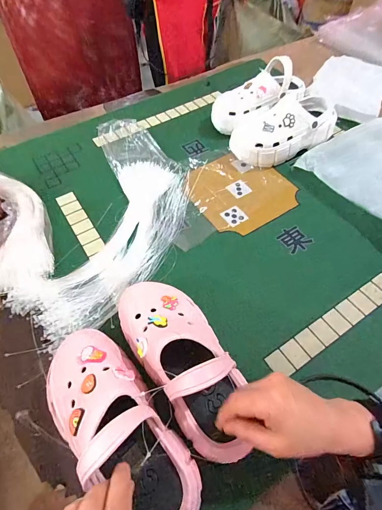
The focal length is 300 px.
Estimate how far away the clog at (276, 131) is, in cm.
68.7
